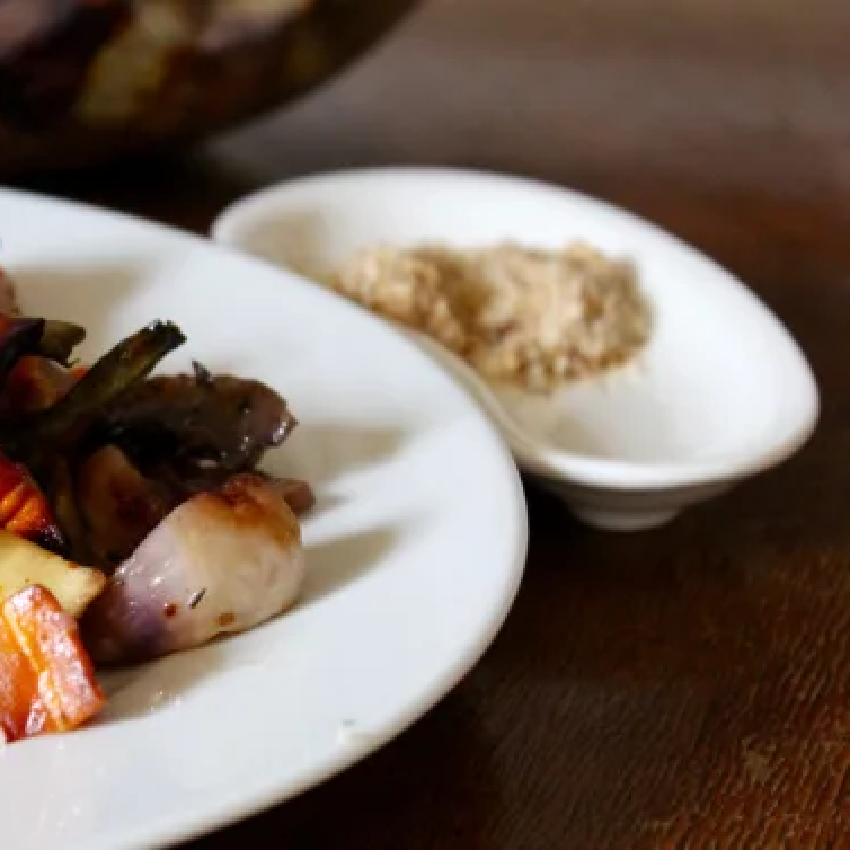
Prompt: Checking: how far is the small dish from my camera right now?
Response: 43.8 centimeters

